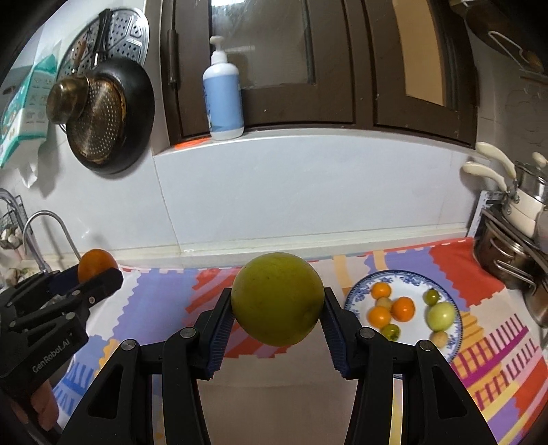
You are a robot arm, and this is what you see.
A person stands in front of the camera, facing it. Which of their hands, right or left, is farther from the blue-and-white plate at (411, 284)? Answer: right
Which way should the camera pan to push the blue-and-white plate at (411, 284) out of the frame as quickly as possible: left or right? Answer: left
